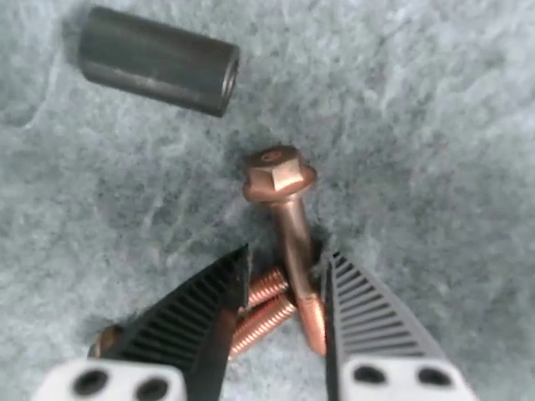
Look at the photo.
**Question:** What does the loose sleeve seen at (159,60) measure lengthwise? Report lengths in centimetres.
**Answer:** 3.4 centimeters.

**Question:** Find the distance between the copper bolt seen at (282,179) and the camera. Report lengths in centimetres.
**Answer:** 9.5 centimeters.

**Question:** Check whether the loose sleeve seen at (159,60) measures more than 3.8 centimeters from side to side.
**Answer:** Nope.

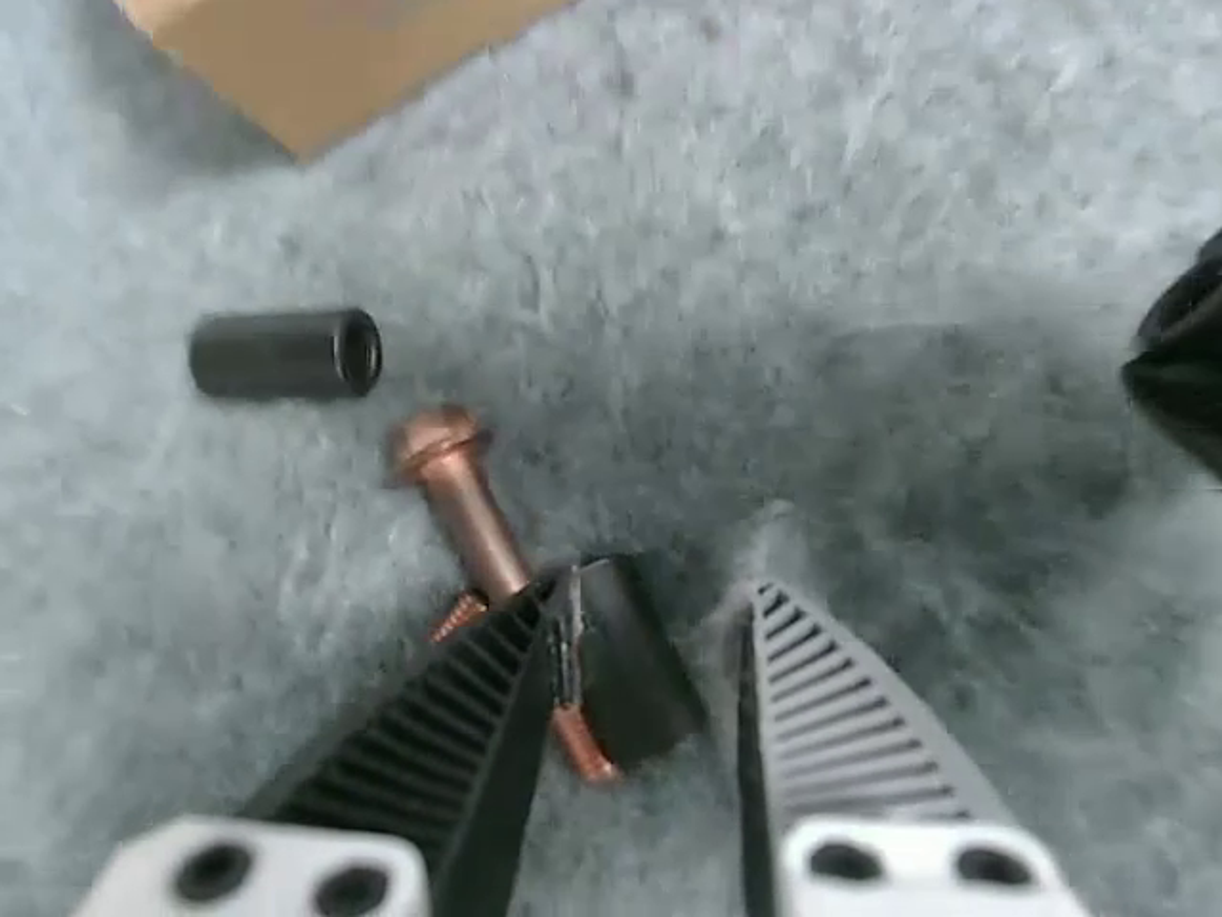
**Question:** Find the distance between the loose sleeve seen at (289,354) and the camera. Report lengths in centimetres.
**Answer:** 16.7 centimeters.

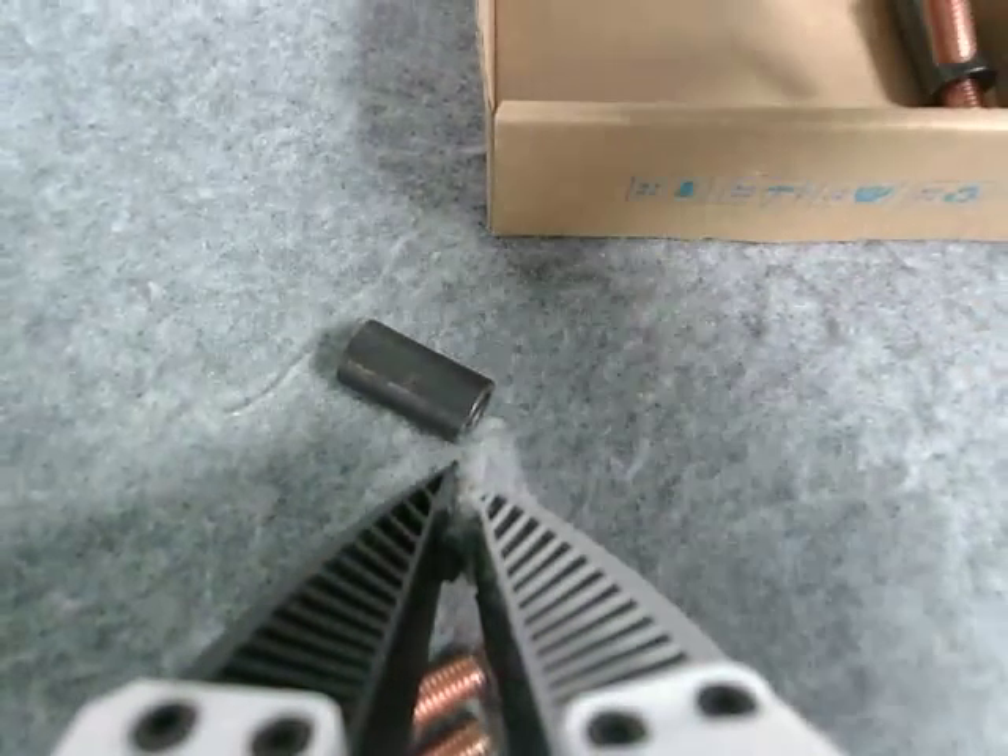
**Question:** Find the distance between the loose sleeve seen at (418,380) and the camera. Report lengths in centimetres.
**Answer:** 16.2 centimeters.

